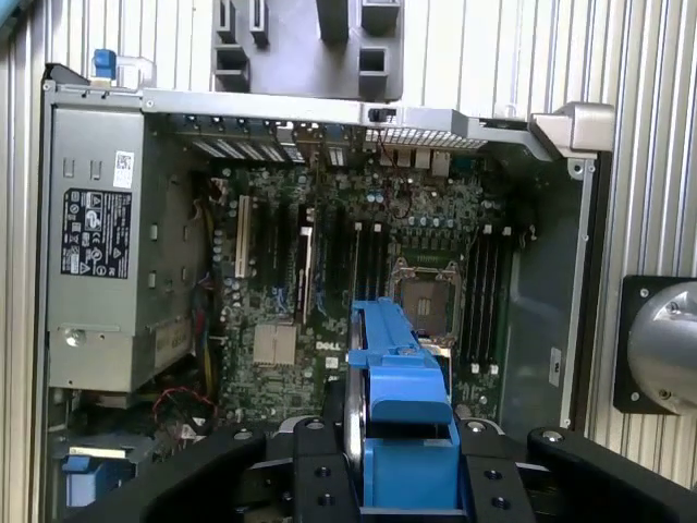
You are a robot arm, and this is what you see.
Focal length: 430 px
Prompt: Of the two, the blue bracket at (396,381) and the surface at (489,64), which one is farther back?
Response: The surface at (489,64).

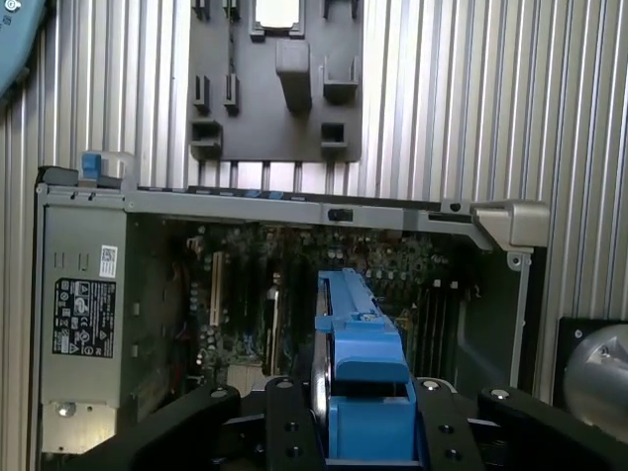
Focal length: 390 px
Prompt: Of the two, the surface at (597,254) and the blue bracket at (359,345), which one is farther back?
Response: The surface at (597,254).

